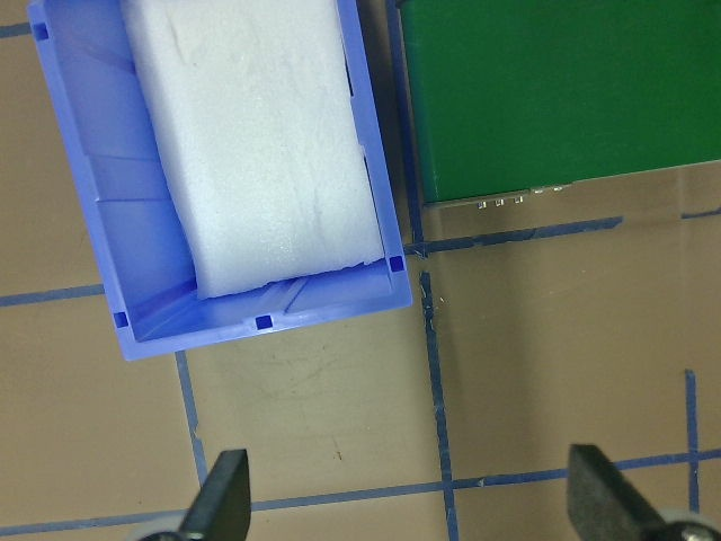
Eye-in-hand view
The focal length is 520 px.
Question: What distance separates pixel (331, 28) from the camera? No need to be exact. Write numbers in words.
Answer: Four hundred twenty-one millimetres

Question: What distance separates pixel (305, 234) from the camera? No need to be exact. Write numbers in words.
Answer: Four hundred forty-five millimetres

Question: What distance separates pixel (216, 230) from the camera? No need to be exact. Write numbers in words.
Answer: Four hundred forty-six millimetres

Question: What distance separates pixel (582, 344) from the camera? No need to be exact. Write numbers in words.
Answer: Four hundred ninety-one millimetres

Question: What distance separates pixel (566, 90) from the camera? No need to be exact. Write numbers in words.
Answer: Three hundred eighty-seven millimetres

